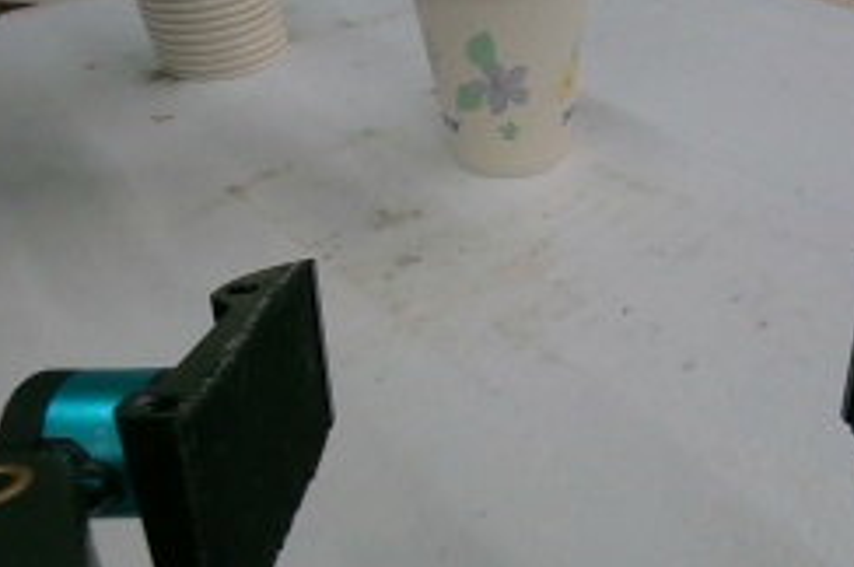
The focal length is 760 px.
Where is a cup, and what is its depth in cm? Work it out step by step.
Pixel: (474, 1)
Endpoints: (428, 54), (579, 54)
Apparent span = 579 - 428 = 151 px
Actual span ≈ 5.8 cm
Depth = focal length · actual span / apparent span = 760 · 5.8 / 151 = 29.2 cm
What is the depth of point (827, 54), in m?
0.403
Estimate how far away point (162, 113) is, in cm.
38.0
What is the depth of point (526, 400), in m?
0.227
